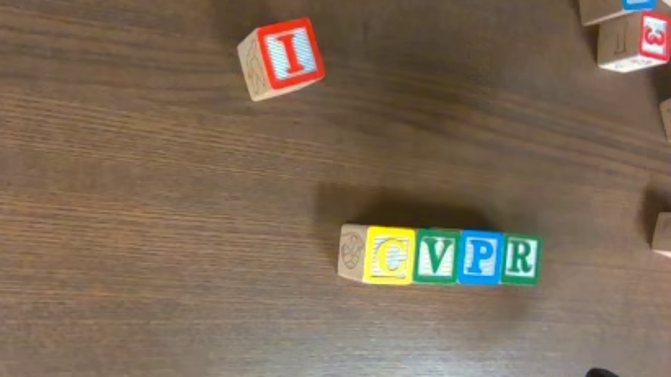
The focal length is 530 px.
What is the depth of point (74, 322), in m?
0.25
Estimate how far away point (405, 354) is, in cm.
32.2
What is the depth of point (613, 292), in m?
0.39
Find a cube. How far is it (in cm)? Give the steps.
Position in the image: (283, 62)
Endpoints: (242, 69), (317, 48)
Span in the image = sqrt((317 - 242)**2 + (69 - 48)**2) = 78 px
Actual span ~ 4.0 cm
Depth = focal length * actual span / span in the image = 530 * 4.0 / 78 = 27.2 cm
